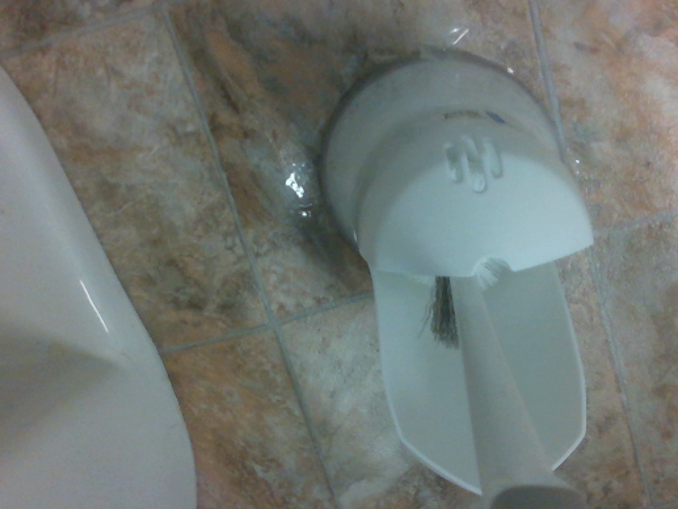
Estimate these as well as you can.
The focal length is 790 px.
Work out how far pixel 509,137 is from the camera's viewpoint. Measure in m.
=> That's 0.314 metres.
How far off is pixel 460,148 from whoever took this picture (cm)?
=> Estimated at 30.7 centimetres.
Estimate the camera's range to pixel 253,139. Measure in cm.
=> Its depth is about 45.4 centimetres.
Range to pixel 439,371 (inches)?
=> It's 14.4 inches away.
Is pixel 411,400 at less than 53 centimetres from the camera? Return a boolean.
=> true
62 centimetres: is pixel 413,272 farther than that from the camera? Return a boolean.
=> false
